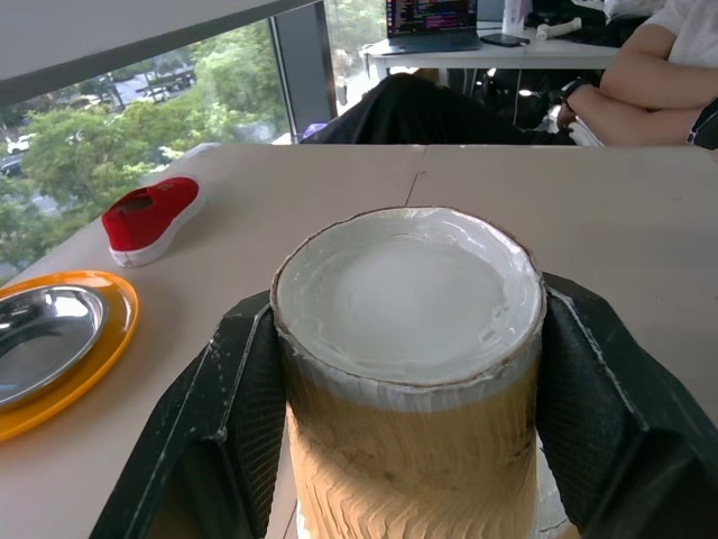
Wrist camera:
Question: At what distance from the camera does the laptop appear (mm)? A rough figure will do.
Answer: About 973 mm from the camera.

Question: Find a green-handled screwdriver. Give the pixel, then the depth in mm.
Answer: This image doesn't seem to have a green-handled screwdriver in it.

Question: I'm wondering how far the spot at (145, 218) is from the spot at (626, 21). [mm] A rough figure will do.
Answer: ~1120 mm

Question: How distant is the spot at (586, 312) from the spot at (411, 63) (mm)? A rough figure will do.
Answer: Around 1023 mm.

